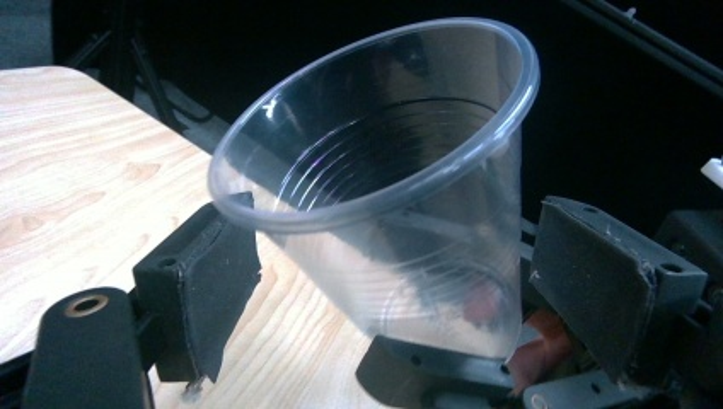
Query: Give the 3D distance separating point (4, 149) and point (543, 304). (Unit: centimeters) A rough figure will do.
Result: 42
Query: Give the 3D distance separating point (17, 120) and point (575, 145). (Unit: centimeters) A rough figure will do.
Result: 87
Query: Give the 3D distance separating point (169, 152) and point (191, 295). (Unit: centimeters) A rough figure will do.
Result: 38
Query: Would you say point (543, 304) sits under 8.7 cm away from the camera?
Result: nope
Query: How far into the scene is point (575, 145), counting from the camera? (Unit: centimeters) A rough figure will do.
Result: 77
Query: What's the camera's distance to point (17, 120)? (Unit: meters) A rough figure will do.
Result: 0.34
